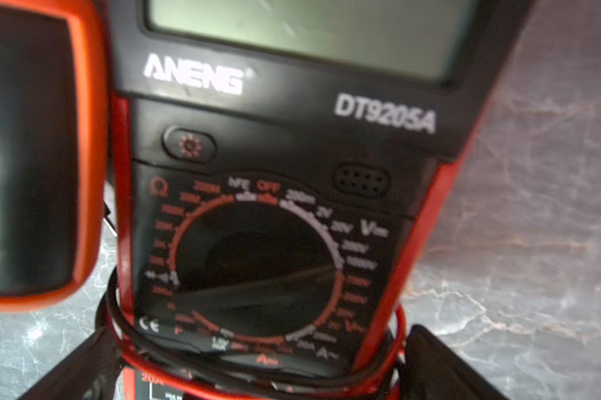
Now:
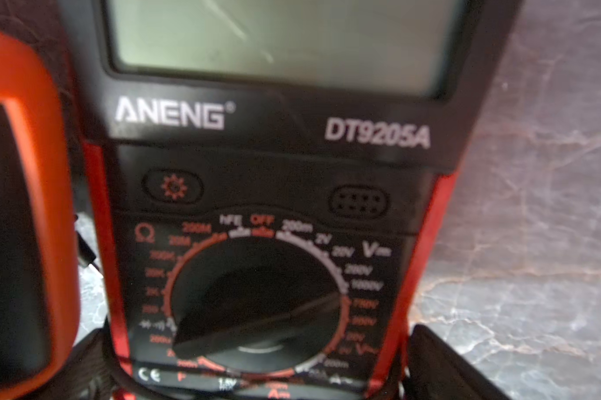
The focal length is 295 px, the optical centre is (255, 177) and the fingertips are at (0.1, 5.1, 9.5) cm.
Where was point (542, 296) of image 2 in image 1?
[530, 270]
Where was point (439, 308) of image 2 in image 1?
[430, 279]
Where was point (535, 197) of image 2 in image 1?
[516, 164]
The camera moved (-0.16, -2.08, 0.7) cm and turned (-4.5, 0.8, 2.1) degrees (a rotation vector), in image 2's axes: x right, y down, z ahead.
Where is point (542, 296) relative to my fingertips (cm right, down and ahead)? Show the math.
In image 1: (530, 270)
Lens distortion: small
Corrected for the turn = (530, 270) rotated by (4.5, -0.8, -2.1) degrees = (520, 234)
Shift in y = 234 − 296 = -62 px
Pixels from centre = 234 − 177 = 57 px
Depth = (focal length × move down − pixels from centre × move ahead) ÷ shift = (295 × (-2.08) − 57 × 0.7) ÷ (-62) = (-613.6 − 39.9) ÷ (-62) = -653.5 ÷ (-62) = 10.5 cm
Right of the camera ≈ 10.2 cm
Down from the camera ≈ 4.0 cm
From the fingertips = (right, down, depth) − fingertips = (10.2, 4.0, 10.5) − (0.1, 5.1, 9.5) = (10.1, -1.1, 1.0) cm
Would closing now pinch that exact spot? no
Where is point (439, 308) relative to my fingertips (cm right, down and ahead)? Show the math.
In image 1: (430, 279)
Lens distortion: small
Corrected for the turn = (430, 279) rotated by (4.5, -0.8, -2.1) degrees = (424, 247)
Shift in y = 247 − 308 = -61 px
Pixels from centre = 247 − 177 = 70 px
Depth = (focal length × move down − pixels from centre × move ahead) ÷ shift = (295 × (-2.08) − 70 × 0.7) ÷ (-61) = (-613.6 − 49) ÷ (-61) = -662.6 ÷ (-61) = 10.9 cm
Right of the camera ≈ 6.8 cm
Down from the camera ≈ 4.5 cm
From the fingertips = (right, down, depth) − fingertips = (6.8, 4.5, 10.9) − (0.1, 5.1, 9.5) = (6.7, -0.6, 1.4) cm
Would closing now pinch that exact spot? no
